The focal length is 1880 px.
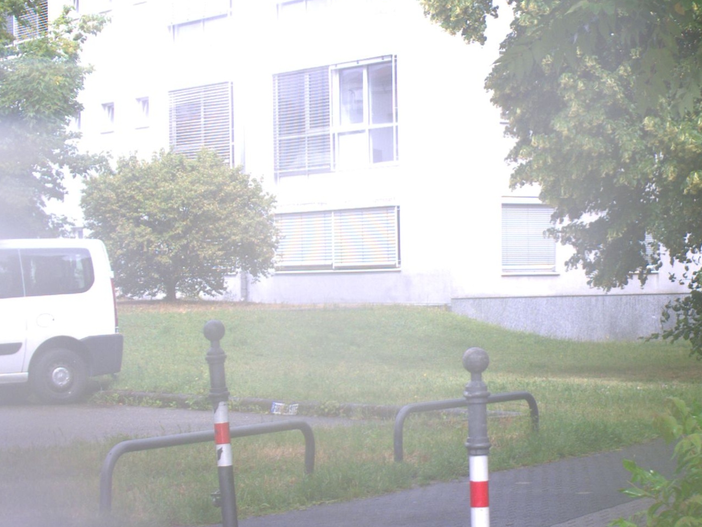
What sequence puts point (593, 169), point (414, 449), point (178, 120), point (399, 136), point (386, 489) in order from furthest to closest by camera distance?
point (178, 120), point (399, 136), point (593, 169), point (414, 449), point (386, 489)

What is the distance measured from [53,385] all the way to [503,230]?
17261mm

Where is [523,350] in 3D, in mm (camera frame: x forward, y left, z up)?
(31111, -2846, -1432)

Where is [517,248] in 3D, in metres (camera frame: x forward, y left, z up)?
(37.85, -3.35, 0.30)

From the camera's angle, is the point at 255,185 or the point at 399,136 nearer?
the point at 255,185

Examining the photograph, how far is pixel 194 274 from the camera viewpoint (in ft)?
126

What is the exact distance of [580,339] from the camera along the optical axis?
34.5 metres

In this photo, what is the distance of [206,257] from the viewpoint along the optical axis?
123 ft

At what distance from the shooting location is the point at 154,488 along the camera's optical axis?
11.2 meters

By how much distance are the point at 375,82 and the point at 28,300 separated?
1985 centimetres

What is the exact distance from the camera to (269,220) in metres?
37.4

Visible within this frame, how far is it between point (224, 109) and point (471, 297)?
393 inches

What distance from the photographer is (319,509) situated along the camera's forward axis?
10.8 metres

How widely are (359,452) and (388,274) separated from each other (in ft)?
86.6

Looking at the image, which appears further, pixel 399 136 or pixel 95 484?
pixel 399 136

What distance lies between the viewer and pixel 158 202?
37.1m

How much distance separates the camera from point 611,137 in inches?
828

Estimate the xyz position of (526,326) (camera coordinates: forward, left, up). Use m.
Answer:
(37.96, -3.54, -1.26)

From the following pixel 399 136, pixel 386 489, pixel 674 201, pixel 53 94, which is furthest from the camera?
pixel 399 136

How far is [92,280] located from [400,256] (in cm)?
1718

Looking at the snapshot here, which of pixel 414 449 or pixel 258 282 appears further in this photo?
pixel 258 282

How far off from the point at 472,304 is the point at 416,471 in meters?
25.2

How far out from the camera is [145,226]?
37063 mm
